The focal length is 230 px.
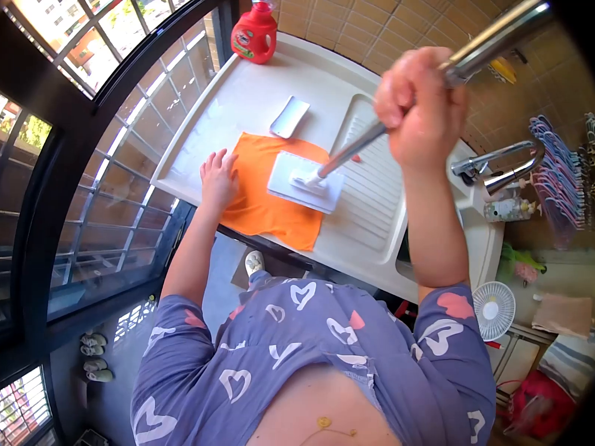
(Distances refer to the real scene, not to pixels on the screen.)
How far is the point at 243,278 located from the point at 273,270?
0.258 m

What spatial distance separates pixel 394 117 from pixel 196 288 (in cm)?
39.0

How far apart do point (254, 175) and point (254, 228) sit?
13.3cm

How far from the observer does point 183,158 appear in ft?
1.765

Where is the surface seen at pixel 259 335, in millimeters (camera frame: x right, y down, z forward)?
(-51, 156, 287)

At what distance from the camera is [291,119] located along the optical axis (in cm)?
55.7

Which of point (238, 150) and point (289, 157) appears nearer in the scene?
point (289, 157)

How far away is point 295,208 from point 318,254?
128 millimetres

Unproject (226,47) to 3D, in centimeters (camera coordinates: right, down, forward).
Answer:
(-25.1, -67.4, 65.3)

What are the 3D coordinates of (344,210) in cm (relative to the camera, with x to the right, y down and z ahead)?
(12.8, -3.5, 61.4)

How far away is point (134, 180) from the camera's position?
1.401 m

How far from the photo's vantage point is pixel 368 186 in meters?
0.631

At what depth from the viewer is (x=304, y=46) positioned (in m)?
0.577

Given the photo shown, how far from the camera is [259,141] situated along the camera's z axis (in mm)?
577

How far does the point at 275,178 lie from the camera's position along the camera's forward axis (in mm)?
482

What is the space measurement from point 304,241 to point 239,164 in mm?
248

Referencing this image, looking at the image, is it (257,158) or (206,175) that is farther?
(257,158)

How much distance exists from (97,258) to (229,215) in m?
0.898

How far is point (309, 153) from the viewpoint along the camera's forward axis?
58.3 cm

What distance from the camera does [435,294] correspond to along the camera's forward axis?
262 mm
